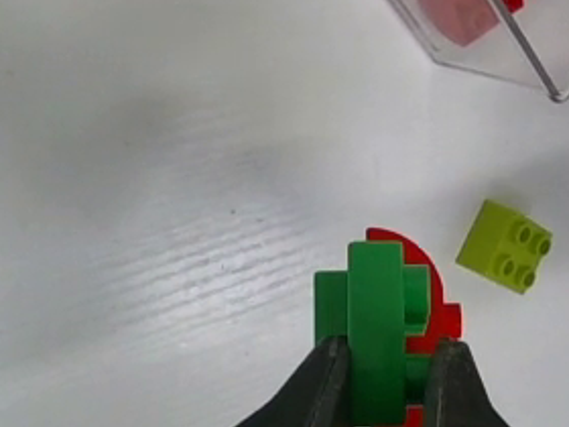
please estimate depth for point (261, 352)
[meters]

0.308 m

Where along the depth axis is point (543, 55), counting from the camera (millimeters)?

296 mm

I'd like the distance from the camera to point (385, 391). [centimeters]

11.2 cm

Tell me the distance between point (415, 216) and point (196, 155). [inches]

4.1 in

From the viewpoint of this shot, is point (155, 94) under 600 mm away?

yes

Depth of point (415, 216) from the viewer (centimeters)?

33.0 cm

